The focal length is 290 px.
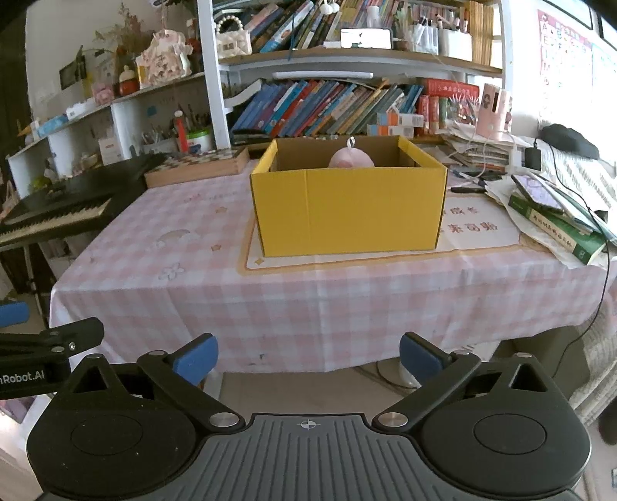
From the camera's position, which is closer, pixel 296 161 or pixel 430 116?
pixel 296 161

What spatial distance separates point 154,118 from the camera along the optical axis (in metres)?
0.967

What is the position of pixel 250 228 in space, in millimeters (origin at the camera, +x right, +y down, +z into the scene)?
(-96, -62, 460)

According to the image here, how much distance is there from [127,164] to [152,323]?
70.3 cm

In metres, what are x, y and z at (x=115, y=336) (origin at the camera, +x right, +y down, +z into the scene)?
(-0.342, 0.123, 0.414)

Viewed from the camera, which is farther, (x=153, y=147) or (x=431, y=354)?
(x=153, y=147)

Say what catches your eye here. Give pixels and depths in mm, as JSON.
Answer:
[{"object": "bookshelf", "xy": [328, 108], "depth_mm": 821}, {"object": "green book", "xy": [555, 231], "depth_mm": 368}, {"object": "pale printed mat", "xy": [476, 231], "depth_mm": 412}, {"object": "rounded pink soft toy", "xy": [351, 159], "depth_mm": 429}, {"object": "wooden chessboard case", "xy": [197, 168], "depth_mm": 695}, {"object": "yellow cardboard box", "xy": [349, 210], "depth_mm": 341}]

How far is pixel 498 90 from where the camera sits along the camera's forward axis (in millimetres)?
556

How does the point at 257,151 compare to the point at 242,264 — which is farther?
the point at 257,151

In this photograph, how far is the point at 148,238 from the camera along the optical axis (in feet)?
1.542

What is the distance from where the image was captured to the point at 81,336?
0.132 metres

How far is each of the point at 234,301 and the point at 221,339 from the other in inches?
3.34

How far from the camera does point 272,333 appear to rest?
398 millimetres

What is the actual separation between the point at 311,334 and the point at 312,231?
0.145 metres

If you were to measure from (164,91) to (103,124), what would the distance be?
1.184 feet

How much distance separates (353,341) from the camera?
408 millimetres

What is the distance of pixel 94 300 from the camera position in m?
0.366

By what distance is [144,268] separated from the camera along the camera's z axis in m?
0.390
